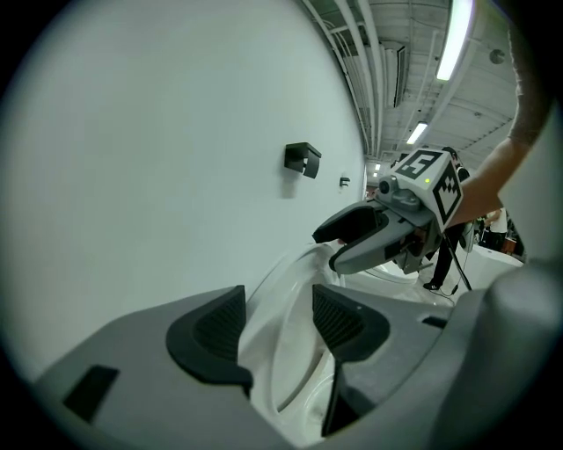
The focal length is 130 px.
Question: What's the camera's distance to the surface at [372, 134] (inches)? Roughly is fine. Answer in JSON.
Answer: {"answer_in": 102}

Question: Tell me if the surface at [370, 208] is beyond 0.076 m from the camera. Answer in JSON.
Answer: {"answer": true}

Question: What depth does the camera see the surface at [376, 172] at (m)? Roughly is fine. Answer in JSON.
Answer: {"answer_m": 4.98}

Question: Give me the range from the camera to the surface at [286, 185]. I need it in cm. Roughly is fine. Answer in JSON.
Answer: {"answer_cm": 60}

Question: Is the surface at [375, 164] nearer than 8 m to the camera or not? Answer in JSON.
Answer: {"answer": true}

